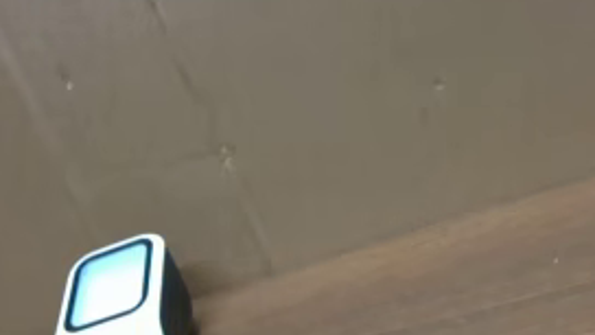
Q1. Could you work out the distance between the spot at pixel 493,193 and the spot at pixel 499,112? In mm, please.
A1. 73 millimetres

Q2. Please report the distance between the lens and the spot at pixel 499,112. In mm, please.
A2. 600 millimetres

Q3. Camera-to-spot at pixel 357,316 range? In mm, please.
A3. 534 millimetres

